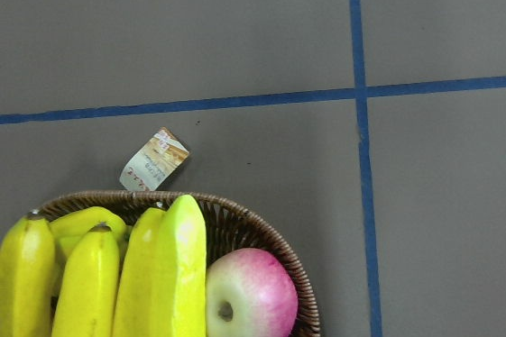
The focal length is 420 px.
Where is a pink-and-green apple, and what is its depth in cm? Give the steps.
Location: (251, 292)
Edges: (206, 295), (296, 295)
Apparent size = 296 - 206 = 90 px
Physical size ≈ 7.0 cm
Distance from the camera = focal length × physical size / apparent size = 420 × 7.0 / 90 = 32.7 cm
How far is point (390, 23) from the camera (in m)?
0.38
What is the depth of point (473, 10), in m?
0.37
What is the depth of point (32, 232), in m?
0.32
